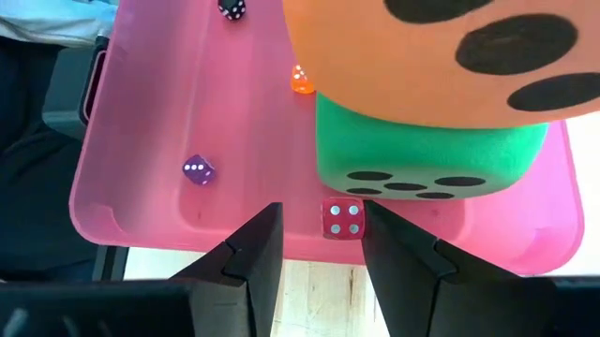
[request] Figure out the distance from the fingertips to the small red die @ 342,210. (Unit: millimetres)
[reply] 8 millimetres
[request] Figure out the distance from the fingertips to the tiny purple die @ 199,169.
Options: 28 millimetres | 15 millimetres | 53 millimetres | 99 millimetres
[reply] 99 millimetres
